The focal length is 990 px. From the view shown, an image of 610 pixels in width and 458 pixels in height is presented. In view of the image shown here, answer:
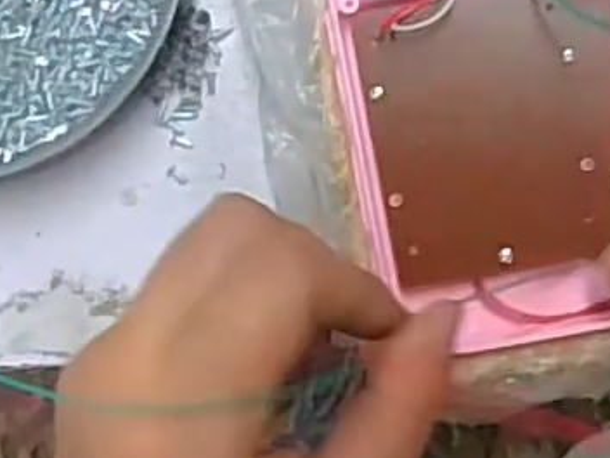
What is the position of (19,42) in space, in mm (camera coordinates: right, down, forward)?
(-81, -54, 293)

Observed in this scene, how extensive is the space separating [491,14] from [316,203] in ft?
0.221

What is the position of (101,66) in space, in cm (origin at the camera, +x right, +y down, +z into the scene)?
(-5.7, -4.6, 28.8)

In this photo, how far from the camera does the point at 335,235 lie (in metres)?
0.260

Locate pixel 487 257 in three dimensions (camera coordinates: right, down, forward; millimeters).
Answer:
(48, 8, 259)

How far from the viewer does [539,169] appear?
253 millimetres

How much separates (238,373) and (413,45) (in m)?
0.098

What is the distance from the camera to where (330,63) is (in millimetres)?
256

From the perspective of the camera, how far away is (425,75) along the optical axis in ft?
0.837

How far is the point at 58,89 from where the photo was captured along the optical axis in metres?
0.291

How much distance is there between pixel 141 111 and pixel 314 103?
0.067 metres

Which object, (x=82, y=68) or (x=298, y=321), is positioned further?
(x=82, y=68)

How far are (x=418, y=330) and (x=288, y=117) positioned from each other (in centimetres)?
6.9

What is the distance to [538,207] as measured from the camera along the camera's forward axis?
25.5 cm

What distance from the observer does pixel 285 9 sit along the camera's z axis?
25.8cm

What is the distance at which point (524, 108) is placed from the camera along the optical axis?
0.253 meters

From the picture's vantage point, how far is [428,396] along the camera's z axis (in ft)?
0.762

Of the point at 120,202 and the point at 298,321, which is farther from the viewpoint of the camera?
the point at 120,202

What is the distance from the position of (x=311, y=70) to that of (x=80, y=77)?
73mm

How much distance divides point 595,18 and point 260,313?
115 millimetres
